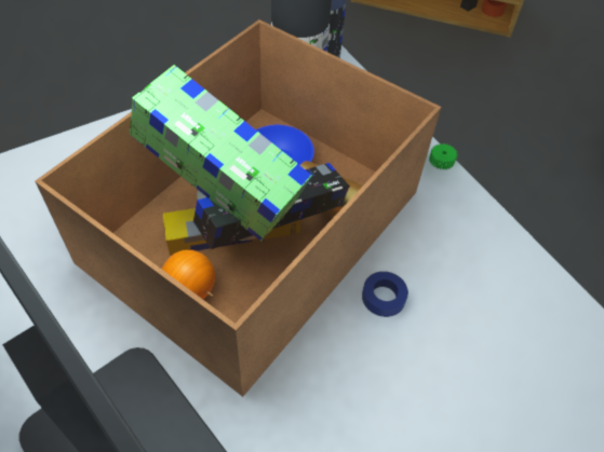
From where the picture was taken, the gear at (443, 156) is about 92.4cm away.
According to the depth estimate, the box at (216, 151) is 64.2cm from the camera.
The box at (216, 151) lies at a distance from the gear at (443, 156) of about 41.9cm.
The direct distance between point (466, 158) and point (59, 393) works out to 189.6cm.
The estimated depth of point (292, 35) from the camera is 86.6cm.
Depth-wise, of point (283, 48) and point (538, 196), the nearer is point (283, 48).
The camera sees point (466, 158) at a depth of 212.6cm.
